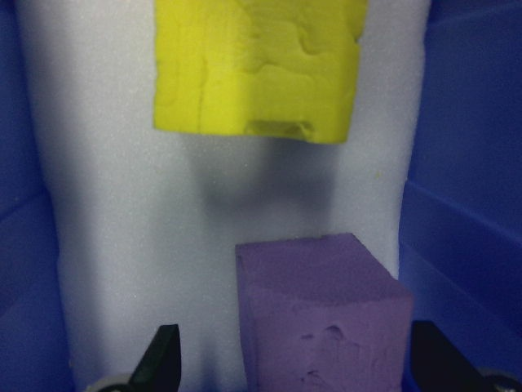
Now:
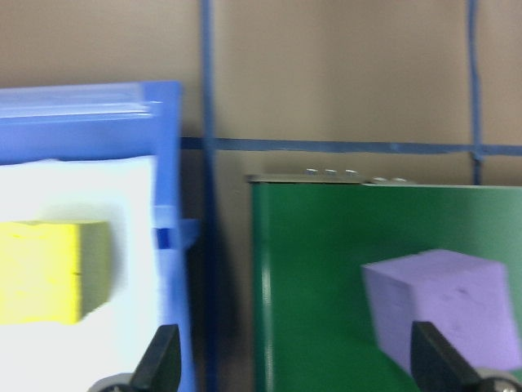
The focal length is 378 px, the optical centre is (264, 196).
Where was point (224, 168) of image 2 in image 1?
out of view
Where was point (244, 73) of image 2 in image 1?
out of view
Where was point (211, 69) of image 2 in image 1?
out of view
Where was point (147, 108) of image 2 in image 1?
out of view
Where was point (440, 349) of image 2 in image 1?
on the gripper
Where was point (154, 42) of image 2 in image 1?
out of view
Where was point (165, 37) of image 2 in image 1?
out of view
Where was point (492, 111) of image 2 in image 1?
out of view
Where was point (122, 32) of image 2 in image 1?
out of view
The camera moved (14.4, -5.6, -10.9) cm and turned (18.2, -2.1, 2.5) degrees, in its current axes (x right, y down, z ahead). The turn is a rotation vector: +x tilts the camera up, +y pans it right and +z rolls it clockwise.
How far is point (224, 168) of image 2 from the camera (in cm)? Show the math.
Match in image 1: out of view, so can't triangulate
Depth: about 32.3 cm
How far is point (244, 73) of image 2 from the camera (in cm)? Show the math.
Match in image 1: out of view, so can't triangulate
Depth: about 32.6 cm
